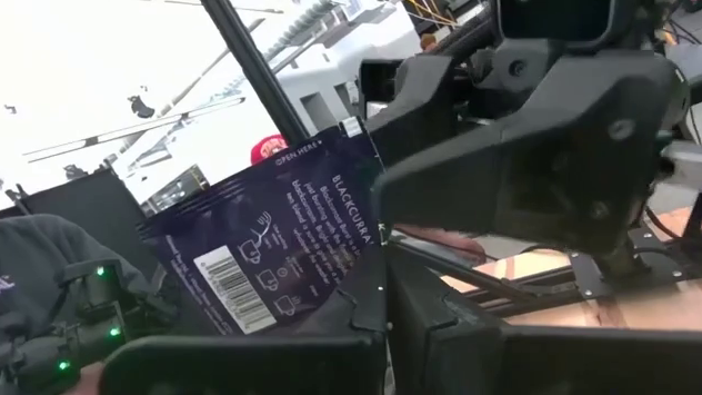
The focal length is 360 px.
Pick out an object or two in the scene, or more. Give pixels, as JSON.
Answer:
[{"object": "dark blue tea packet", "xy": [269, 247]}]

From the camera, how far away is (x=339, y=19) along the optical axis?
16.372 feet

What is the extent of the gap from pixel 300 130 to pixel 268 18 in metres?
4.967

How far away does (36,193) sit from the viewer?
5.675 ft

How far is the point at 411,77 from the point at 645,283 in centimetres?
56.1

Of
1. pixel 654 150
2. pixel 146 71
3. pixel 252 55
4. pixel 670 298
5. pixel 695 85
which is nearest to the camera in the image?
pixel 654 150

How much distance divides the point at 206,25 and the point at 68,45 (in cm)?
137.3

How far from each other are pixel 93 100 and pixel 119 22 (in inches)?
32.20

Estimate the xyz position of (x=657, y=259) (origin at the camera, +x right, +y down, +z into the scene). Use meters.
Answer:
(0.440, 0.089, 0.514)

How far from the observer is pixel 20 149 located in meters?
3.242

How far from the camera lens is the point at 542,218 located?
11.3cm

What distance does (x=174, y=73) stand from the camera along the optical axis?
409.6 cm

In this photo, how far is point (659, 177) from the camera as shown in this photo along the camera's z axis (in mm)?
109

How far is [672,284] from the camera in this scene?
19.47 inches

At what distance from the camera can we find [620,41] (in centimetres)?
12.8

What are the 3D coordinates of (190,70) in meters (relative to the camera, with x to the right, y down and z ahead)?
(-1.883, -1.486, 4.204)

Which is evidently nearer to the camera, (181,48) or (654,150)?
(654,150)

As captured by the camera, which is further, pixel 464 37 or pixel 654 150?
pixel 464 37
